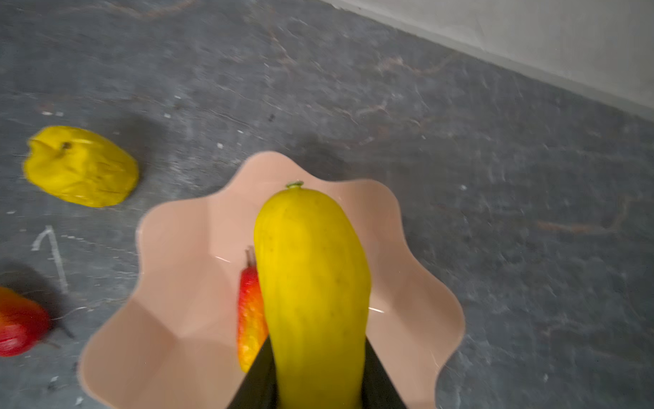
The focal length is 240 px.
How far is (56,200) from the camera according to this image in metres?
0.24

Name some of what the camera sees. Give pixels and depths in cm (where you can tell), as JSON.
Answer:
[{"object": "long yellow fruit", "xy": [312, 279]}, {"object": "peach-pink fruit bowl", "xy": [183, 286], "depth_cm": 19.6}, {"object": "mango-like fruit", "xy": [251, 312], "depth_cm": 18.4}]

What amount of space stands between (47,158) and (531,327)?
454 millimetres

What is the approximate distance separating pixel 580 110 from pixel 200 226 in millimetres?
438

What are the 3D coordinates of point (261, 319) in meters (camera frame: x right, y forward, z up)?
(-0.051, 0.183, -0.082)

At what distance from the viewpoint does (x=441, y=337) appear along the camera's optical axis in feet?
0.56

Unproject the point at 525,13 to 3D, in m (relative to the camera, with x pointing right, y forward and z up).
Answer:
(0.206, 0.252, 0.186)

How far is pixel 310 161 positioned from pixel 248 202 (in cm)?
8.9

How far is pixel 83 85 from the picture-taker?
0.903 feet

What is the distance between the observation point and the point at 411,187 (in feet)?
0.86

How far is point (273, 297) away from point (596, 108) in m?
0.43

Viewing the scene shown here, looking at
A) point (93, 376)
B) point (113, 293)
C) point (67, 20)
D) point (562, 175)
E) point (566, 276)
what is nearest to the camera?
point (93, 376)

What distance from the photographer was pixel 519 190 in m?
0.27

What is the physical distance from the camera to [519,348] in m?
0.23

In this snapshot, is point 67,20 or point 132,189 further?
point 67,20

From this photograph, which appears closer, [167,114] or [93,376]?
[93,376]

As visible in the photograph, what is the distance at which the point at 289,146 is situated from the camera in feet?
0.88

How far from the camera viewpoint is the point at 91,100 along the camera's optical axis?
27.1cm
